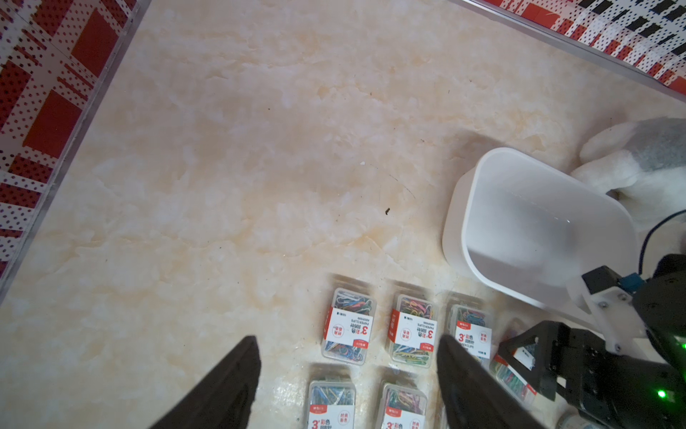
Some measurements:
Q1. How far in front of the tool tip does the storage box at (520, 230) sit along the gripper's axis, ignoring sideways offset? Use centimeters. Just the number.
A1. 24.4

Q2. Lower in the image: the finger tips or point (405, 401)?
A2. point (405, 401)

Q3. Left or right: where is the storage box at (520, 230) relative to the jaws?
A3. right

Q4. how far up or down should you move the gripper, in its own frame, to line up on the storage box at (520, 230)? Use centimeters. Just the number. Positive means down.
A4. 9.5

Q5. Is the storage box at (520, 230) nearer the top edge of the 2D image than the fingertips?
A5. yes

